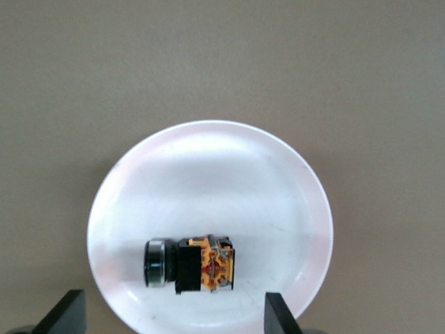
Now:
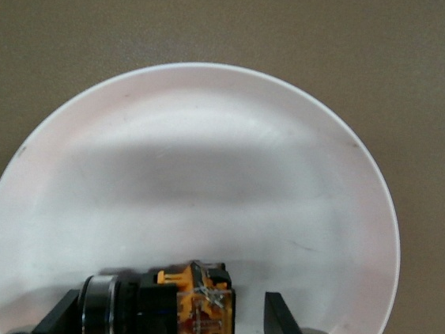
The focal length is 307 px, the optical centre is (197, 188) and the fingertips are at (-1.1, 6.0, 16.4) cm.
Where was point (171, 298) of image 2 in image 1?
[197, 253]
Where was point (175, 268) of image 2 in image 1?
[199, 238]
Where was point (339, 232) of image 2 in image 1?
[299, 219]
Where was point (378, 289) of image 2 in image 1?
[321, 255]
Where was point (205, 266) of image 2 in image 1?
[216, 237]
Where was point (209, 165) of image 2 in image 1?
[220, 176]
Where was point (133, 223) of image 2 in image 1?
[174, 209]
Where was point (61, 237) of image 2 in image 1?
[129, 217]
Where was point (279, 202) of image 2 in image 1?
[262, 199]
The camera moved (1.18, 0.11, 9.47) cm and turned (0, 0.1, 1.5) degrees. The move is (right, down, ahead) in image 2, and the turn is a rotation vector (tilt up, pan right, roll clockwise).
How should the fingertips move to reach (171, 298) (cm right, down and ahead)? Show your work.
Same point in image 1: (197, 253)
Lens distortion: small
Without the rotation = (197, 253) rotated by (0, -0.1, -1.5) degrees = (198, 253)
Disparity in y = 253 - 298 = -45 px
Pixels from centre = 253 - 188 = 65 px
Depth = (focal length × move down - pixels from centre × move ahead) / disparity = (307 × 0.11 - 65 × 9.47) / (-45) = (33.77 - 615.55) / (-45) = -581.78 / (-45) = 12.9 cm
Right of the camera = (x - centre x) × depth / focal length = (171 - 197) × 12.9 / 307 = -1.1 cm
Down from the camera = (y - centre y) × depth / focal length = (298 - 188) × 12.9 / 307 = 4.6 cm
Offset = (right, down, depth) - fingertips = (-1.1, 4.6, 12.9) - (-1.1, 6.0, 16.4) = (0.0, -1.4, -3.5) cm
Between the fingers? maybe
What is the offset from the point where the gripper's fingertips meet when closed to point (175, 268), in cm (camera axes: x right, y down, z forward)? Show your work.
Same point in image 1: (199, 238)
Lens distortion: small
Without the rotation = (199, 238) rotated by (0, -0.1, -1.5) degrees = (200, 238)
Disparity in y = 238 - 268 = -30 px
Pixels from centre = 238 - 188 = 50 px
Depth = (focal length × move down - pixels from centre × move ahead) / disparity = (307 × 0.11 - 50 × 9.47) / (-30) = (33.77 - 473.5) / (-30) = -439.73 / (-30) = 14.7 cm
Right of the camera = (x - centre x) × depth / focal length = (175 - 197) × 14.7 / 307 = -1.1 cm
Down from the camera = (y - centre y) × depth / focal length = (268 - 188) × 14.7 / 307 = 3.8 cm
Offset = (right, down, depth) - fingertips = (-1.1, 3.8, 14.7) - (-1.1, 6.0, 16.4) = (0.0, -2.2, -1.7) cm
Between the fingers? no
